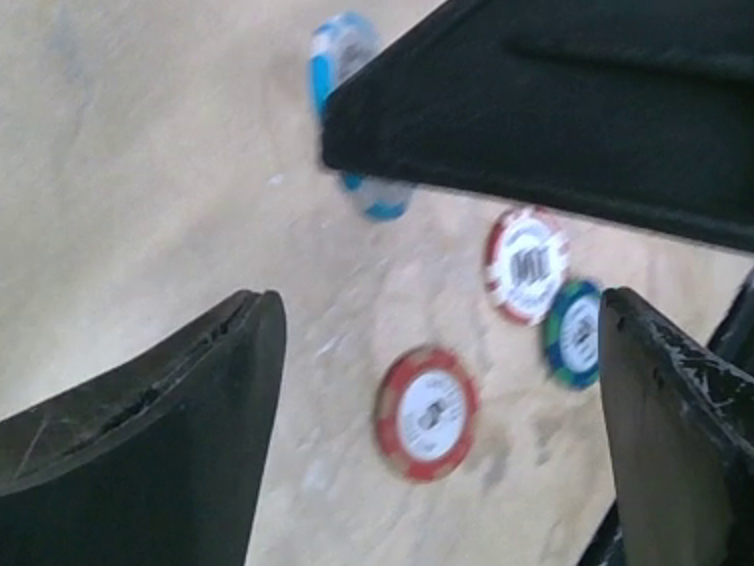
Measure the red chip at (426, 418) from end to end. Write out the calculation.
Physical size ≈ 4.0 cm
Opposite edges: (426, 347), (426, 481)
Apparent size = 481 − 347 = 134 px
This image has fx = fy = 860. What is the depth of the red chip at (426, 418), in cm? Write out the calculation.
Distance = focal length × physical size / apparent size = 860 × 4.0 / 134 = 25.7 cm
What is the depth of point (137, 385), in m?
0.096
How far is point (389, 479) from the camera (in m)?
0.251
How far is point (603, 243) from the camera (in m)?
0.335
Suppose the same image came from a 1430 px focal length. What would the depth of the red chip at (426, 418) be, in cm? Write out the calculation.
Distance = focal length × physical size / apparent size = 1430 × 4.0 / 134 = 42.7 cm
